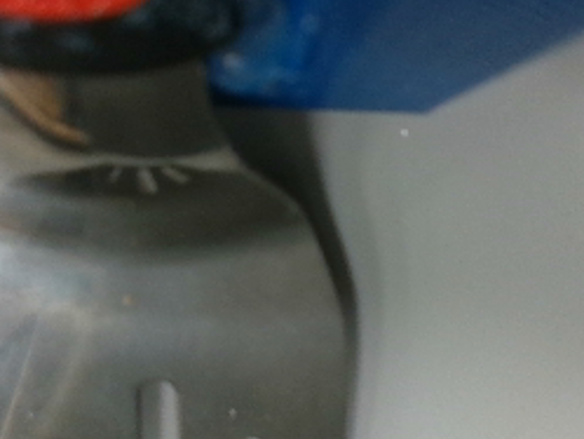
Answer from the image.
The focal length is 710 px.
does the camera sit more than 0.036 meters from pixel (545, 416)
Answer yes or no. -> yes
What distance separates pixel (202, 329) from the camera? A rough figure will do. -> 0.08 meters
What is the distance between the camera and the metal spatula located at (148, 329)? A rough figure will do. -> 0.08 meters
Tell me how far into the scene pixel (430, 386) sits, measured from the camera. A rough figure will do. -> 0.09 meters
How far from the camera would you say pixel (418, 318) is? A rough figure will do. -> 0.08 meters
